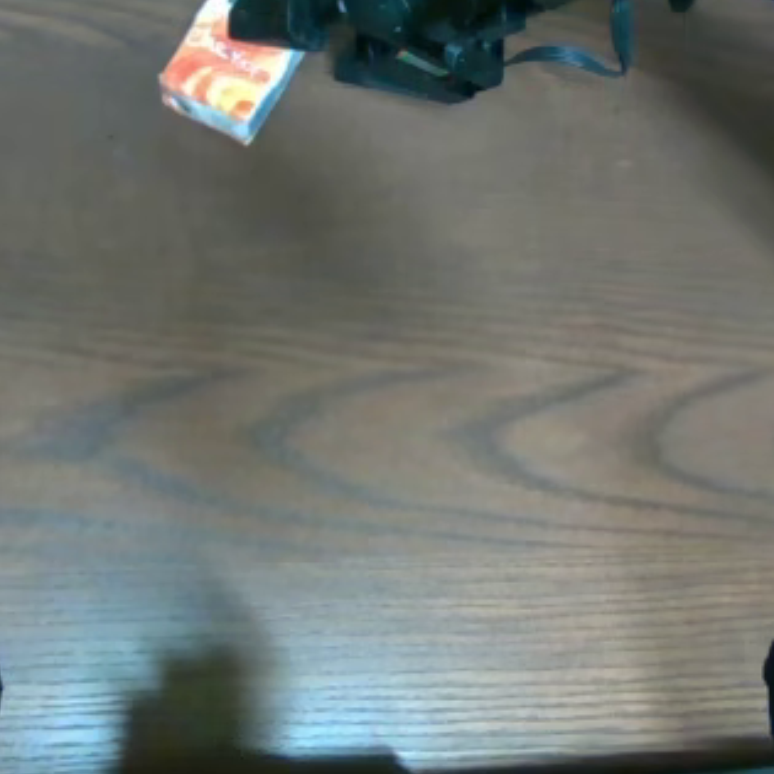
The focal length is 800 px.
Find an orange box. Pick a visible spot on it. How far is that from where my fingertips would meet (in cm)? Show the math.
Where the fingertips would meet: pixel (365, 660), depth ~ 9.5 cm
Orange box: pixel (224, 77), depth ~ 41.1 cm
Forward = object depth - fingertip depth = 41.1 - 9.5 = 31.6 cm
Right of the fingertips ~ -7.6 cm
Down from the fingertips ~ -18.9 cm
Distance = sqrt(forward**2 + right**2 + down**2) = sqrt(31.6**2 + (-7.6)**2 + (-18.9)**2) = 37.6 cm
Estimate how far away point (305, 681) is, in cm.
38.7
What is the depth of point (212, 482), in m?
0.398
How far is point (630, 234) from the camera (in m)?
0.471
